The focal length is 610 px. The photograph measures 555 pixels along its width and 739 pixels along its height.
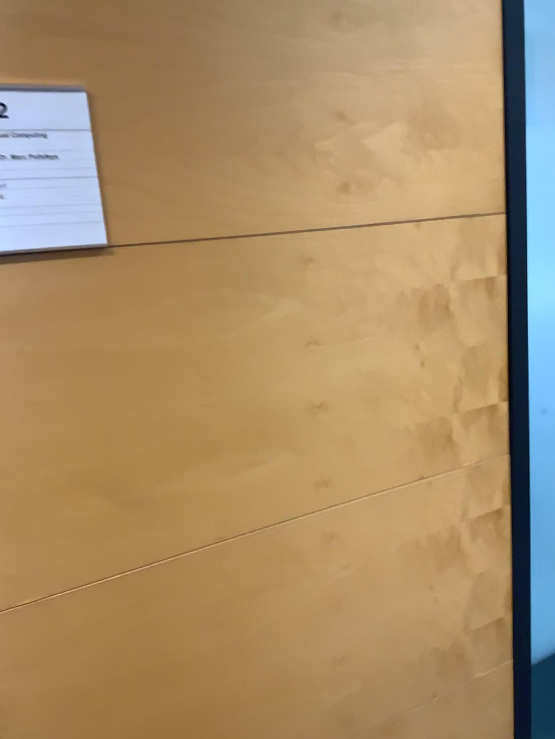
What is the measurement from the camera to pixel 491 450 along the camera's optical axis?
1.30 meters

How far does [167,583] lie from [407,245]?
722 millimetres

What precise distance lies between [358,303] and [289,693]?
73 cm

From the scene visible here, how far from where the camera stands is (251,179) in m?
0.97

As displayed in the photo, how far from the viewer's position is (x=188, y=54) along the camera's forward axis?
0.90 metres

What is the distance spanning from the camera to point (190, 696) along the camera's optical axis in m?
1.05

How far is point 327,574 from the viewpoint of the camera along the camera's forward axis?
45.1 inches

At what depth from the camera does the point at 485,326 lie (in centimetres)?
125

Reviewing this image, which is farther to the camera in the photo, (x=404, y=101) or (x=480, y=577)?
(x=480, y=577)

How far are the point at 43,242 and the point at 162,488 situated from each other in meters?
0.41

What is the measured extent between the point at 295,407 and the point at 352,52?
1.98ft

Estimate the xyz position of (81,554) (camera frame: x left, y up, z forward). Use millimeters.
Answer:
(296, -293, 931)

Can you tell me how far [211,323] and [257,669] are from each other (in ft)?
2.07

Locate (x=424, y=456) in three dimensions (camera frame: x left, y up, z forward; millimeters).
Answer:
(-294, -188, 1215)

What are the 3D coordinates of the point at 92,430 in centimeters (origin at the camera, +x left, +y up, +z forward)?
(27, -10, 91)

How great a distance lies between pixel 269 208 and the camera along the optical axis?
100 cm

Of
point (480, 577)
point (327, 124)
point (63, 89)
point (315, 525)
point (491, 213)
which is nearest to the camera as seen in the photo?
point (63, 89)

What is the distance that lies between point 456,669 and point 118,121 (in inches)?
50.1

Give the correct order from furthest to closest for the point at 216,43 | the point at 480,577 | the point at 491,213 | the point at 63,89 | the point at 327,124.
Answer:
1. the point at 480,577
2. the point at 491,213
3. the point at 327,124
4. the point at 216,43
5. the point at 63,89

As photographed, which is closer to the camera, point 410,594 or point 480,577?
point 410,594

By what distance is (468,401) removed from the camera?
4.10 ft

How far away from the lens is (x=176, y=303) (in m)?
0.94

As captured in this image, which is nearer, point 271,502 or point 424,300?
point 271,502
